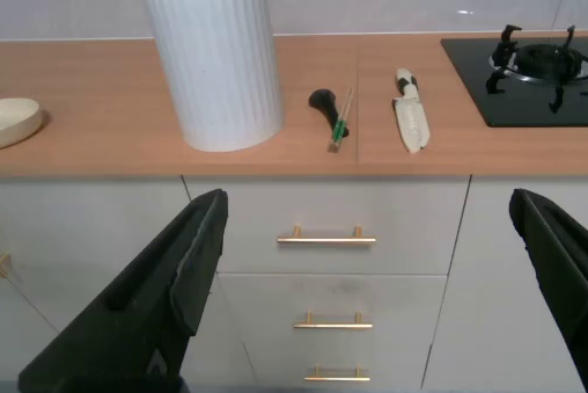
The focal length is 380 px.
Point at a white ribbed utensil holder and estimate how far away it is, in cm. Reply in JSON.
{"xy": [219, 70], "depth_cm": 43.3}
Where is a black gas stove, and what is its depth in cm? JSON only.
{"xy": [577, 75], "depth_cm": 64.6}
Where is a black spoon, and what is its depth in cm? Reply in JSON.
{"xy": [322, 102], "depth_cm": 57.1}
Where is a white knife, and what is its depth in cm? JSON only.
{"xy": [412, 109], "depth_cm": 55.7}
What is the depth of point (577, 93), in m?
0.608
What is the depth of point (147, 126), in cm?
55.4
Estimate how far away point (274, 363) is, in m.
0.881
